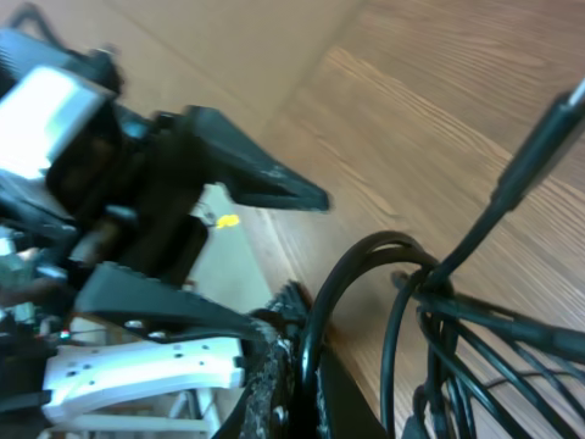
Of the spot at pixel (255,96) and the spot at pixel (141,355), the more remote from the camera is the spot at pixel (255,96).
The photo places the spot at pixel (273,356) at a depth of 8.4 cm.
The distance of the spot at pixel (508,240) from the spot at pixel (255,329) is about 39.9 cm.
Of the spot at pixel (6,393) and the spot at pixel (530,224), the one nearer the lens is the spot at pixel (6,393).
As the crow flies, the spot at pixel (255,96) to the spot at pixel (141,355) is 63.1 cm.
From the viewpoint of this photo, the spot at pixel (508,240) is 45.8 cm away.
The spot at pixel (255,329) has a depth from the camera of 16.9 cm.
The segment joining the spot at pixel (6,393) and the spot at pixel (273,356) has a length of 42.2 cm.
